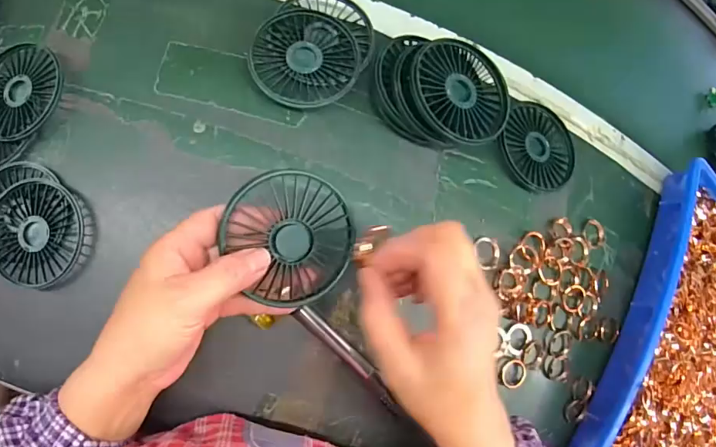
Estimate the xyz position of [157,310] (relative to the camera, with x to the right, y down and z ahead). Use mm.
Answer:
(-112, 47, 246)

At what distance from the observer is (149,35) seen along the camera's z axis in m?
0.37

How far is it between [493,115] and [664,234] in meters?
0.26

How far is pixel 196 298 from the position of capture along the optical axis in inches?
9.98

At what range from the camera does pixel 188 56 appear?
375 mm

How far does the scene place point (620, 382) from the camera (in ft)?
1.34

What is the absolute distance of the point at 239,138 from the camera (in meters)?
0.38

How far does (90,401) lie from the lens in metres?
0.24

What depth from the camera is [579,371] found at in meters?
0.44

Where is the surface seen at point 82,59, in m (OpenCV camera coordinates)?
(-0.232, -0.160, 0.355)

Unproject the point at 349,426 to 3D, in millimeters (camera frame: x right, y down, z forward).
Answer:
(-4, 172, 381)

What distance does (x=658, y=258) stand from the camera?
17.88 inches

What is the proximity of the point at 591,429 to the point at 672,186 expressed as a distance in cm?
29.1

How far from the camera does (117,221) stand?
0.35 metres
